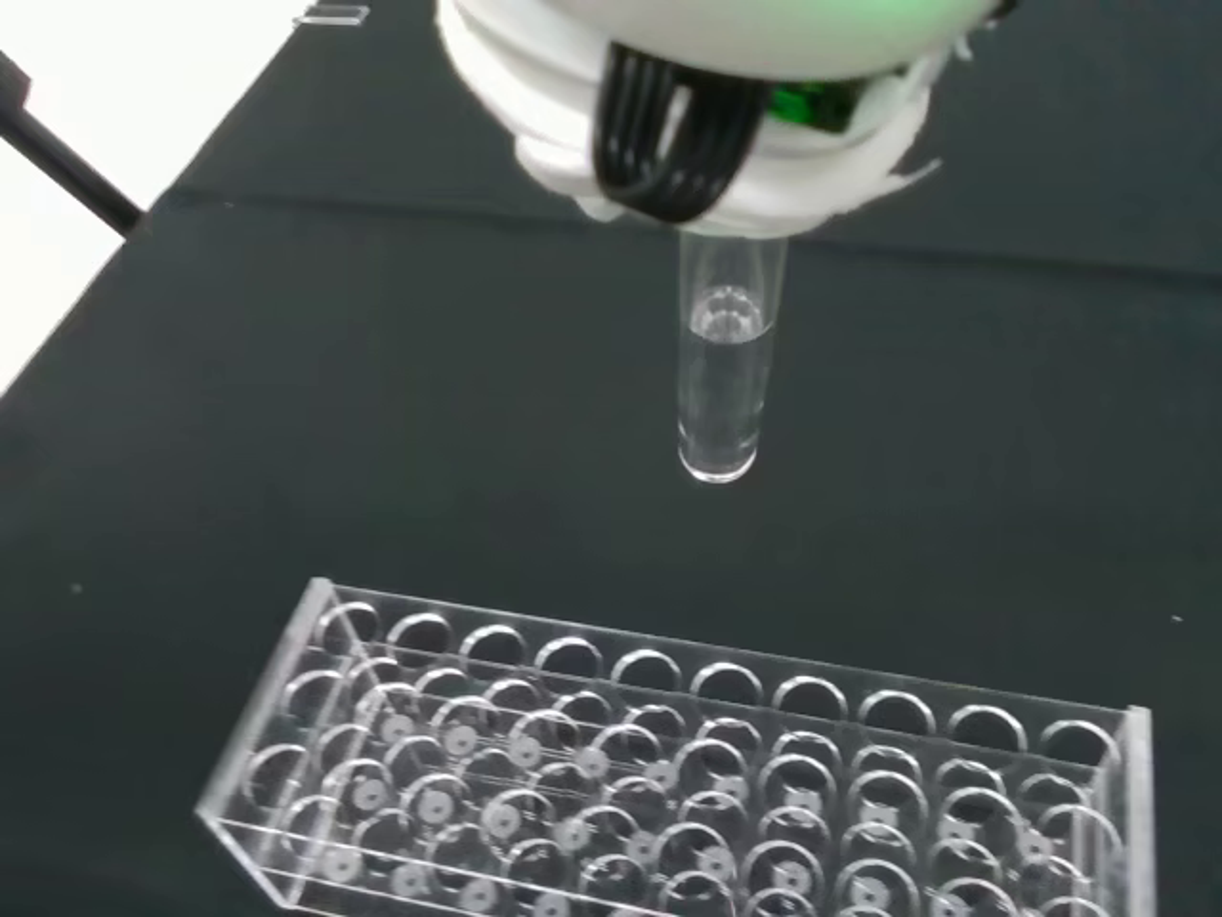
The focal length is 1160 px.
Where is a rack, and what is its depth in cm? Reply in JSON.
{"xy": [688, 767], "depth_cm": 39.1}
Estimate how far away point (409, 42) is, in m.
0.726
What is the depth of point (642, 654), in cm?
41.0
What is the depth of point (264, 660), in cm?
44.1
